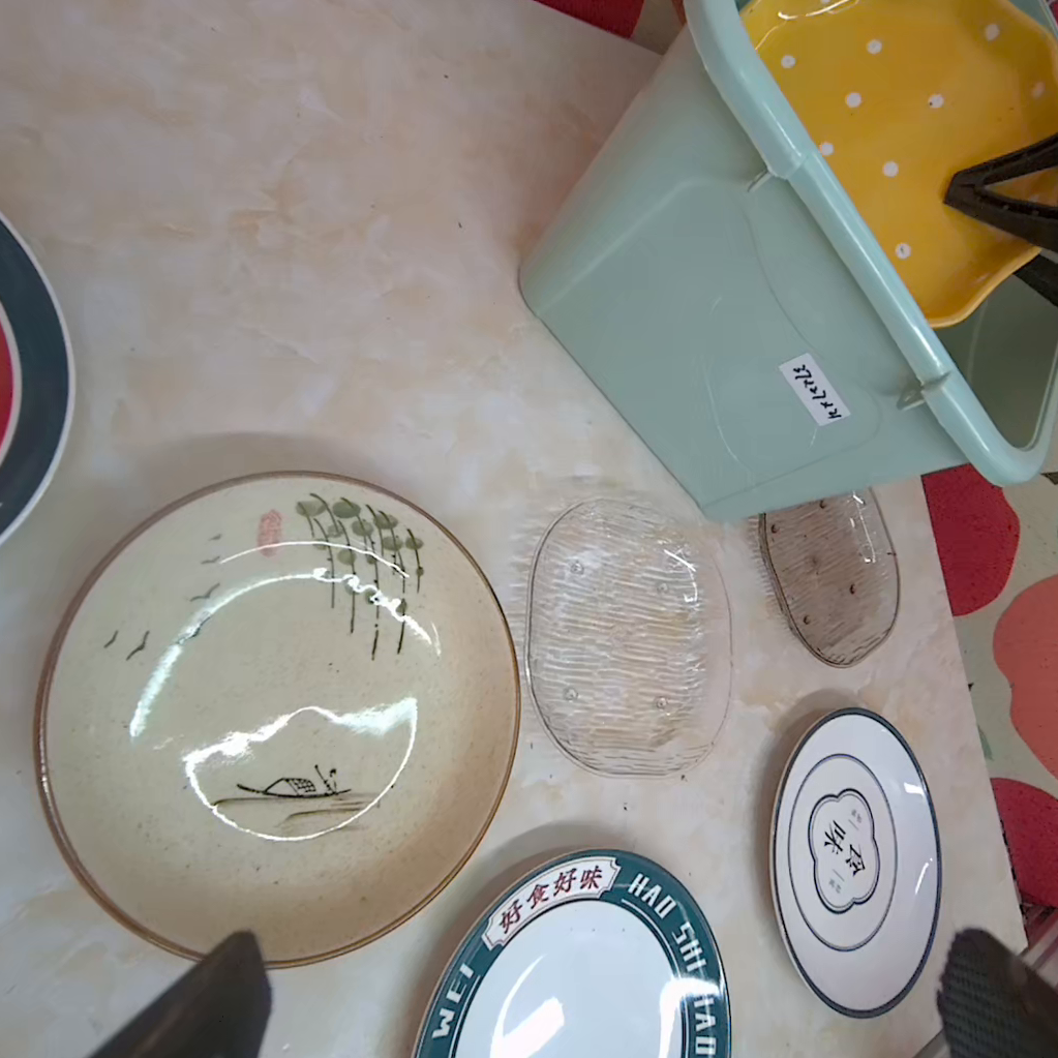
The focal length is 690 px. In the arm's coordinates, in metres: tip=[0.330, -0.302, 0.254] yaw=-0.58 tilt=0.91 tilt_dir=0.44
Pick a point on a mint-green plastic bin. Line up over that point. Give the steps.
Mint-green plastic bin: pixel (709, 266)
Going straight down, the gripper lands at: (273, 841)
Error right in the picture ≈ 0.136 m
Error up in the picture ≈ 0.235 m
Picture right, in the arm's axes = (cos(yaw), sin(yaw)) = (cos(-0.58), sin(-0.58)) = (0.836, -0.548)
Picture up, in the arm's axes = (-sin(yaw), cos(yaw)) = (0.548, 0.836)
Move = error right × picture right + error up × picture up = 0.136 × (0.836, -0.548) + 0.235 × (0.548, 0.836) = (0.242, 0.122) m
Target = tip + move = (0.330, -0.302) + (0.242, 0.122) = (0.572, -0.180) m
Length of the move = √(0.242² + 0.122²) = 0.271 m
Lined up before moving (within 0.02 m)? 0.271 ≥ 0.02, so no
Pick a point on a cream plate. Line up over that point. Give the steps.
Cream plate: pixel (282, 685)
Going straight down, the gripper lands at: (273, 841)
Error right in the picture ≈ -0.004 m
Error up in the picture ≈ 0.059 m
Picture right, in the arm's axes = (cos(yaw), sin(yaw)) = (cos(-0.58), sin(-0.58)) = (0.836, -0.548)
Picture up, in the arm's axes = (-sin(yaw), cos(yaw)) = (0.548, 0.836)
Move = error right × picture right + error up × picture up = -0.004 × (0.836, -0.548) + 0.059 × (0.548, 0.836) = (0.029, 0.052) m
Target = tip + move = (0.330, -0.302) + (0.029, 0.052) = (0.359, -0.250) m
Length of the move = √(0.029² + 0.052²) = 0.060 m
Lined up before moving (within 0.02 m)? 0.060 ≥ 0.02, so no
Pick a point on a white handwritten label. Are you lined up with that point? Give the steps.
White handwritten label: pixel (806, 379)
Going straight down, the gripper lands at: (273, 841)
Error right in the picture ≈ 0.191 m
Error up in the picture ≈ 0.196 m
Picture right, in the arm's axes = (cos(yaw), sin(yaw)) = (cos(-0.58), sin(-0.58)) = (0.836, -0.548)
Picture up, in the arm's axes = (-sin(yaw), cos(yaw)) = (0.548, 0.836)
Move = error right × picture right + error up × picture up = 0.191 × (0.836, -0.548) + 0.196 × (0.548, 0.836) = (0.267, 0.059) m
Target = tip + move = (0.330, -0.302) + (0.267, 0.059) = (0.597, -0.243) m
Length of the move = √(0.267² + 0.059²) = 0.273 m
Lined up (within 0.02 m)? 0.273 ≥ 0.02, so no
